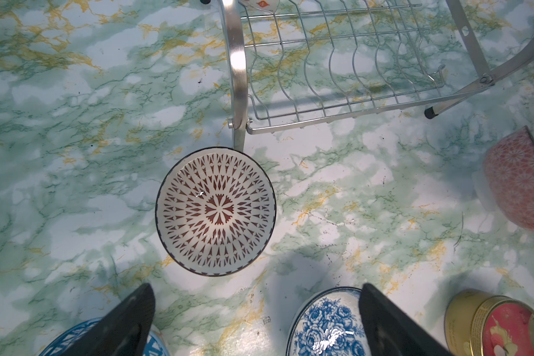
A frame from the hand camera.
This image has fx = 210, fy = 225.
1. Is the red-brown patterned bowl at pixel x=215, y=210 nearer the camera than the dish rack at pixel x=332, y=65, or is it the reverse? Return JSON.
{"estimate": "red-brown patterned bowl"}
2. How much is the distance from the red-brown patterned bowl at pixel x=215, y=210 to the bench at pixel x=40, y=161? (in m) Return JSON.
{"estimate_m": 0.212}
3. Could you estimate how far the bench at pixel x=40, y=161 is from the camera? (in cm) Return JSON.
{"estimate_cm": 24.5}
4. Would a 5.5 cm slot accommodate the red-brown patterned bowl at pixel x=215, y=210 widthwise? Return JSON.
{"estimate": false}
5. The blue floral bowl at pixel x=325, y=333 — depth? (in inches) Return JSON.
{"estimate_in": 9.4}
